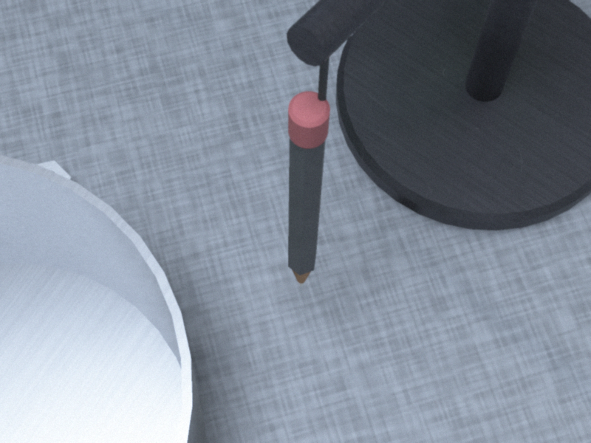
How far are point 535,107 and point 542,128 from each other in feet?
0.04

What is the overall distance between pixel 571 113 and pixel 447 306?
10.3 centimetres

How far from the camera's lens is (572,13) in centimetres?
45.8

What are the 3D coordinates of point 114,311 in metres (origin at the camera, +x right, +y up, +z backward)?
(-0.074, -0.037, -0.408)

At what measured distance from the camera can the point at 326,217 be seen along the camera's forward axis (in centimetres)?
43.1

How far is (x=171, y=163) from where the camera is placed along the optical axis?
17.33 inches

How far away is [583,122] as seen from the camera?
0.43 meters

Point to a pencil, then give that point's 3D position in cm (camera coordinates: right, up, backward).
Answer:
(305,179), at (0.3, 1.2, -28.0)

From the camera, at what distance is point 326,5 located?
22.2 cm

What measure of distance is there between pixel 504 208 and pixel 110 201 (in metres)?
0.17

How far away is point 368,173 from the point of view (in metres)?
0.43

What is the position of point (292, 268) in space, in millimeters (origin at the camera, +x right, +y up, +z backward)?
(-1, -16, -350)

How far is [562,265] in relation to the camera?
42.3 centimetres

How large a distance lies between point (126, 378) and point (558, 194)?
0.19m

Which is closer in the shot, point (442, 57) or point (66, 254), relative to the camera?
point (66, 254)

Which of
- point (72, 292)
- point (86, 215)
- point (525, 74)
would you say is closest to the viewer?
point (86, 215)

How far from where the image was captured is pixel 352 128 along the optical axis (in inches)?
17.05

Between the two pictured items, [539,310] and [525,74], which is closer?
[539,310]
